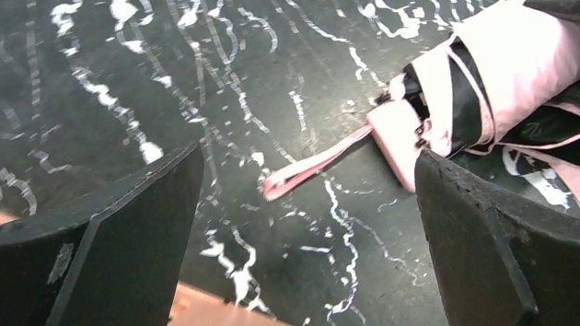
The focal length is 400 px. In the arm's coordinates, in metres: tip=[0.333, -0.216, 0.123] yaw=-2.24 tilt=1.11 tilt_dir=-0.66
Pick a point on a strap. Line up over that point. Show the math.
Strap: pixel (295, 174)
Where the gripper would land: (310, 177)
Gap right in the image ≈ -0.009 m
Gap up in the image ≈ 0.002 m
Image right, in the arm's axes = (cos(yaw), sin(yaw)) = (cos(-2.24), sin(-2.24)) = (-0.620, -0.784)
Image up, in the arm's axes = (-sin(yaw), cos(yaw)) = (0.784, -0.620)
Move = gap right · image right + gap up · image up = -0.009 · (-0.620, -0.784) + 0.002 · (0.784, -0.620) = (0.007, 0.006) m
New position = tip + move = (0.333, -0.216) + (0.007, 0.006) = (0.340, -0.210) m
Length of the move = √(0.007² + 0.006²) = 0.009 m
Lined up before moving (within 0.02 m)? 0.009 < 0.02, so yes
